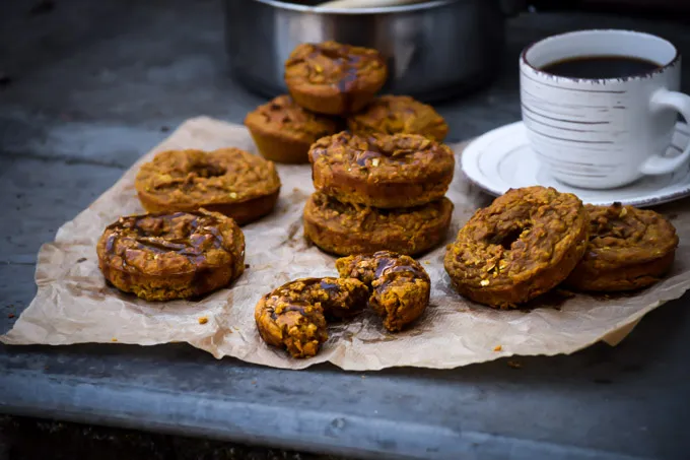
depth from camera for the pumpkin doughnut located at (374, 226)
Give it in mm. 742 mm
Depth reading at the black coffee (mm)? 775 mm
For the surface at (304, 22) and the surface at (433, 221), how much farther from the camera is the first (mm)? 158 mm
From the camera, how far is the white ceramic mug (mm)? 735 mm
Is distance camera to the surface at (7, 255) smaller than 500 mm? no
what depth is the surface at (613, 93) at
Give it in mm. 729 mm
